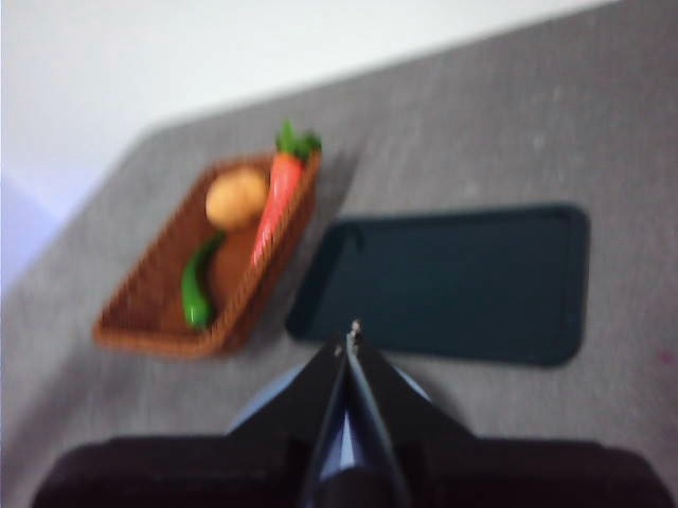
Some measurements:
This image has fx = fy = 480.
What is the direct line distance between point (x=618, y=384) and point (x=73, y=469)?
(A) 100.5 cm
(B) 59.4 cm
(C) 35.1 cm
C
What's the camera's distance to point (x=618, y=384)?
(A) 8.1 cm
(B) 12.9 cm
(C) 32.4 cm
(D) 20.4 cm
C
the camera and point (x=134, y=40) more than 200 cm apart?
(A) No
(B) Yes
A
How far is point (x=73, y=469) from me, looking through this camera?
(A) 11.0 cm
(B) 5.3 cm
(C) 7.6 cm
B
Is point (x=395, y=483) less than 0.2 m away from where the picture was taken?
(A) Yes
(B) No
A
